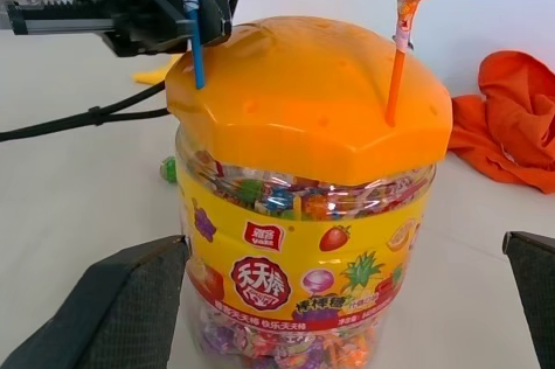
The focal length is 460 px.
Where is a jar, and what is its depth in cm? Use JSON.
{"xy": [303, 236], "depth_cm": 20.8}
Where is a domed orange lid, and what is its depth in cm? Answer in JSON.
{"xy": [292, 99], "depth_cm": 18.4}
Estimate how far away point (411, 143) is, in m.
0.199
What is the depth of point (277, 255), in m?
0.216
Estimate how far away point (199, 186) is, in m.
0.218
